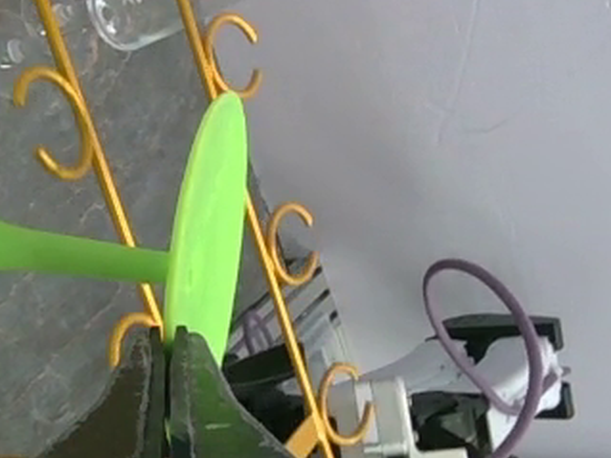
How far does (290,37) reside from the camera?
89.6 cm

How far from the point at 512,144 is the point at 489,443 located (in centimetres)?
32.5

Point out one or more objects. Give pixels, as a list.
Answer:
- gold wine glass rack (104, 175)

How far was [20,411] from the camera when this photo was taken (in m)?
0.609

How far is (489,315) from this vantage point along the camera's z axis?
849mm

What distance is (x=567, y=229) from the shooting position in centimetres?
85.8

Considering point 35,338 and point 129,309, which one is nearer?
point 35,338

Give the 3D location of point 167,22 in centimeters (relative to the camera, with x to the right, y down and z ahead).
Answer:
(-9.7, -14.4, 57.0)

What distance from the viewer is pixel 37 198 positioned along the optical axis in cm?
65.1

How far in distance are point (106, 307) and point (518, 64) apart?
44.3cm

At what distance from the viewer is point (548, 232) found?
86.6 cm

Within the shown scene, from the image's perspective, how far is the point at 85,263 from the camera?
6.82 inches

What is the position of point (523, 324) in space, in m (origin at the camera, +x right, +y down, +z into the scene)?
(0.193, 0.087, 0.789)

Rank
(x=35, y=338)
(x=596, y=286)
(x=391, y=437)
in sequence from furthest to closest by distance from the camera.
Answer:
(x=596, y=286) > (x=35, y=338) > (x=391, y=437)

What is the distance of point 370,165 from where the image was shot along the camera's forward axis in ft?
3.010

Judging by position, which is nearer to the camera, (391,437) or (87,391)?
(391,437)

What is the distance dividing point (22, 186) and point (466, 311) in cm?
51.3

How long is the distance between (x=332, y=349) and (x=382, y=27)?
1.254ft
